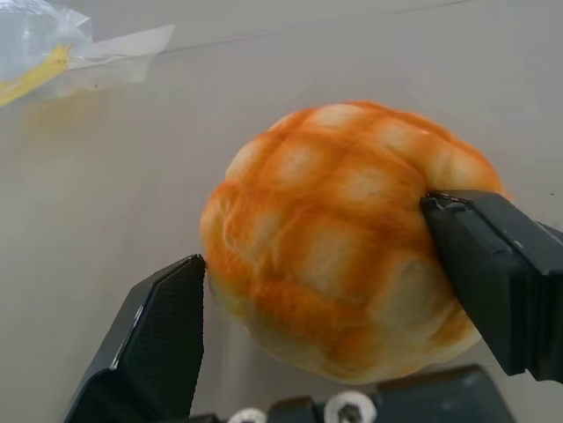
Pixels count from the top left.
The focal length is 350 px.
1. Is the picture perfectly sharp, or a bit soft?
A bit soft
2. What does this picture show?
A round, golden-brown bun-like item with a crisscross pattern sits between the black jaws of a gripper above a plain grey surface, with some clear plastic and a yellow strip in the top left corner.
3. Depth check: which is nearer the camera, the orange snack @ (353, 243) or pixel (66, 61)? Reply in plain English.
The orange snack @ (353, 243) is closer to the camera.
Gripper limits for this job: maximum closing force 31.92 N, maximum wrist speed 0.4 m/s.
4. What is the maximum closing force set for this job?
31.92 N
